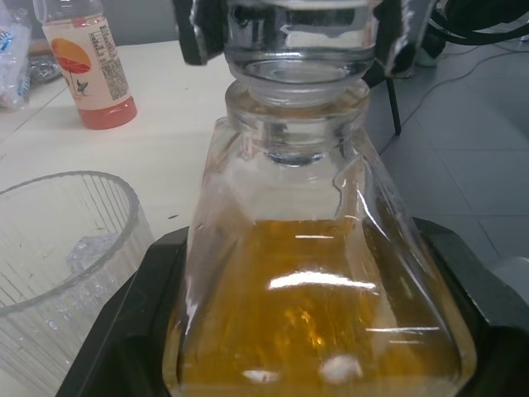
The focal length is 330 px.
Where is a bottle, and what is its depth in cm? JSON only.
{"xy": [76, 29], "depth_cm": 31.4}
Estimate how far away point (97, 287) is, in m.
0.10
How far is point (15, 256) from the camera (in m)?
0.13
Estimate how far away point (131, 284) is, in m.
0.07
